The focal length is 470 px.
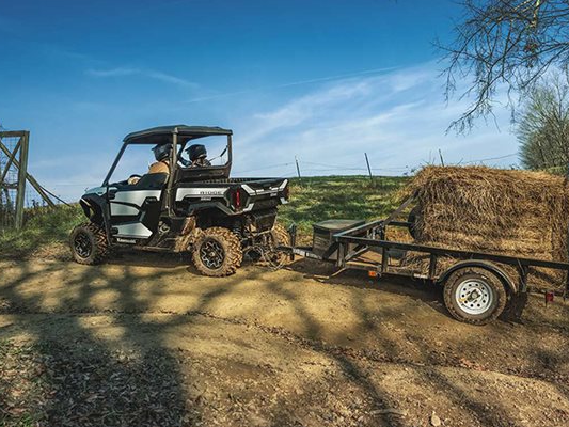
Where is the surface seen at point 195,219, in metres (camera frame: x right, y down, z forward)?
(-1.53, 0.10, 8.18)

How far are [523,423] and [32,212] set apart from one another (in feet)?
51.9

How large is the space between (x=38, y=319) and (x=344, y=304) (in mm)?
3898

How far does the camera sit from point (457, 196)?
6.19m

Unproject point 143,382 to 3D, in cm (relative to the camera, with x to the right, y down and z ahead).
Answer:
(-113, 136, 385)

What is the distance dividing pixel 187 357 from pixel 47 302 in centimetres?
396

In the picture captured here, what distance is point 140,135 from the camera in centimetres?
821

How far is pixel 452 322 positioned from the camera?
619 cm

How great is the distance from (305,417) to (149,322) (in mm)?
2722

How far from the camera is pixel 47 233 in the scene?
13221 millimetres

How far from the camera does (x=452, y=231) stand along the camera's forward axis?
6.33 meters

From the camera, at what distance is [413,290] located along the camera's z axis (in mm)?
7302

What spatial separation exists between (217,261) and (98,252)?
2.64 meters

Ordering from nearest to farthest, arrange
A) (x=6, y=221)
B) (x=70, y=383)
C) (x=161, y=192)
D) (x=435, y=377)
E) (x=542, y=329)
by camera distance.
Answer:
(x=70, y=383) → (x=435, y=377) → (x=542, y=329) → (x=161, y=192) → (x=6, y=221)

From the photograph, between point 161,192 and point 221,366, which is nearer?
point 221,366

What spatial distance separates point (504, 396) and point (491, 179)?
2841 mm

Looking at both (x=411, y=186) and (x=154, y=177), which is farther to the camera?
(x=154, y=177)

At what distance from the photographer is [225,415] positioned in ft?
11.6

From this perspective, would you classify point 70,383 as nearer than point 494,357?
Yes

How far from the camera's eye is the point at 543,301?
278 inches

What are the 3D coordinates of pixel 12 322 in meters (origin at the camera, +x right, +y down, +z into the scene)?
(-3.18, 1.28, 5.60)

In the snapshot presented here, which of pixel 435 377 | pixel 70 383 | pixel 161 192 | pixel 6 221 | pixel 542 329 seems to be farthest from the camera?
pixel 6 221

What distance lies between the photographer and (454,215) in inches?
247
